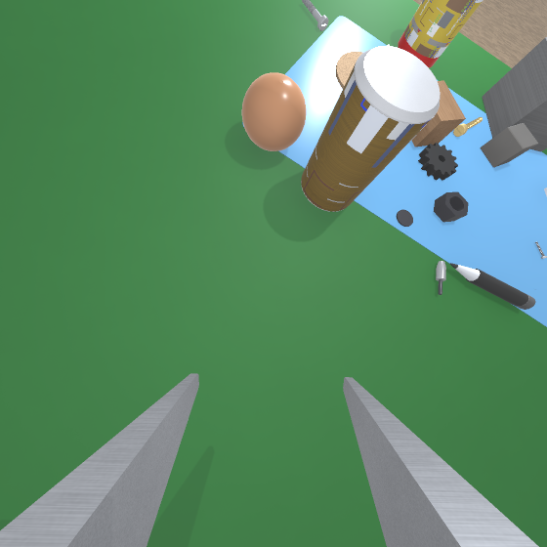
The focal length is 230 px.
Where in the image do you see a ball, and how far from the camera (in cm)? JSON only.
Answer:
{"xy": [273, 111], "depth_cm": 20.9}

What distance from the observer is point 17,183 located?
0.202 meters

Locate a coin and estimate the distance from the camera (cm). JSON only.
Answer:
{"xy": [404, 218], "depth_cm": 27.8}

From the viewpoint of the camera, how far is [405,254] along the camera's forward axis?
267 millimetres

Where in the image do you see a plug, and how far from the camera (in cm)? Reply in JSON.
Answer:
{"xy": [441, 275], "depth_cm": 26.0}

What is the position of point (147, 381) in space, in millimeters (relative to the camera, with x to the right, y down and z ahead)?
(-102, 87, 184)

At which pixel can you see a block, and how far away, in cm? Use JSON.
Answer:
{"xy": [441, 119], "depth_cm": 27.9}

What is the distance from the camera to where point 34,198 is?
0.662 feet

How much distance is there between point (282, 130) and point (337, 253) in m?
0.135

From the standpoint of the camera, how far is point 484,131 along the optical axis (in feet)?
1.177

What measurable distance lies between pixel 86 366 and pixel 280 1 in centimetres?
53.2

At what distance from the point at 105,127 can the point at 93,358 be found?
226 millimetres

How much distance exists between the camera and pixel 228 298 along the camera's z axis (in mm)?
213

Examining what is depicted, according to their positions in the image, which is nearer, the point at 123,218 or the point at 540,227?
the point at 123,218

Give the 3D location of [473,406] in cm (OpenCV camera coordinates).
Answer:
(20.7, 13.8, 23.5)

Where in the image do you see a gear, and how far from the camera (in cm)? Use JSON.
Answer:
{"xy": [438, 161], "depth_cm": 30.2}

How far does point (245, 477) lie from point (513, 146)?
505 millimetres

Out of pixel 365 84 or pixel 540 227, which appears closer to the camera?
pixel 365 84

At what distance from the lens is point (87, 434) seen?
16.8 centimetres

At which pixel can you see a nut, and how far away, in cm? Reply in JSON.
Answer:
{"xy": [446, 210], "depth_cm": 27.9}

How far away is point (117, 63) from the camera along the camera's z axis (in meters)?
0.255

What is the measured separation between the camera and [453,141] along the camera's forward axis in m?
0.337

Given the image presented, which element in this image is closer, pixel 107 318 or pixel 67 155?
pixel 107 318
